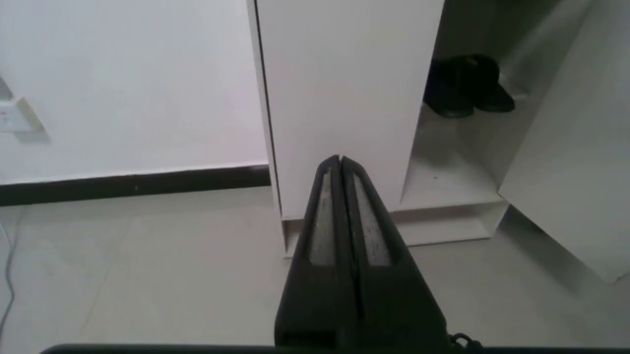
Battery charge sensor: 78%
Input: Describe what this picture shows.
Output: A black gripper points toward a white cabinet with an open door and dark footwear on a shelf, standing on a pale floor against a white wall.
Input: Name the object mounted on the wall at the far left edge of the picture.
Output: It is a white electrical wall socket with something plugged into it.
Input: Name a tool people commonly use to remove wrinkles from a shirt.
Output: A clothes iron
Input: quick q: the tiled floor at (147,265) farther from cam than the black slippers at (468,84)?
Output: Yes
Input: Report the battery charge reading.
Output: The battery charge is 78%.
